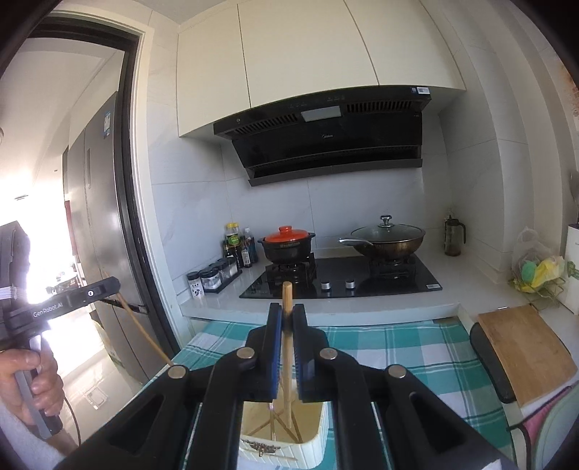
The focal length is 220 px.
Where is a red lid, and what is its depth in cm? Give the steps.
Position in the image: (286, 234)
Edge pixels: (267, 236), (306, 231)
Size in pixels = sqrt((306 - 267)^2 + (236 - 231)^2) = 39 px
Real size ≈ 17.2 cm
Depth = focal length * real size / size in pixels = 220 * 17.2 / 39 = 97.0 cm
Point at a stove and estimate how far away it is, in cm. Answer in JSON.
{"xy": [312, 280], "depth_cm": 89.1}
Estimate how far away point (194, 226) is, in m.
0.973
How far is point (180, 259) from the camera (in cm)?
87.3
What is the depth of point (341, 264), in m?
1.002
